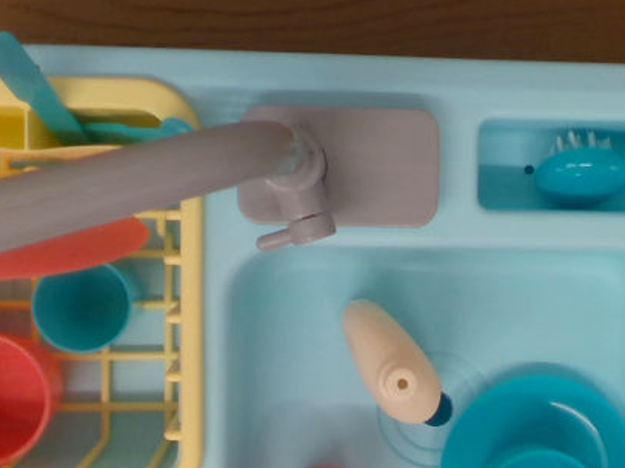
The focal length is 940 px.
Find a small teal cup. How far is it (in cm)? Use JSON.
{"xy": [80, 305], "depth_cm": 43.9}
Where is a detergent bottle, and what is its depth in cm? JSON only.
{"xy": [388, 362], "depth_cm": 37.9}
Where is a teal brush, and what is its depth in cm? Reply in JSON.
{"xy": [622, 179], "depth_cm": 42.1}
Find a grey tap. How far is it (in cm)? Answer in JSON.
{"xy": [99, 182], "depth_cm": 23.3}
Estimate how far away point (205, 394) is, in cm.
40.8
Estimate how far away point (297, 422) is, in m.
0.468
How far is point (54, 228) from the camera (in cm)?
23.2
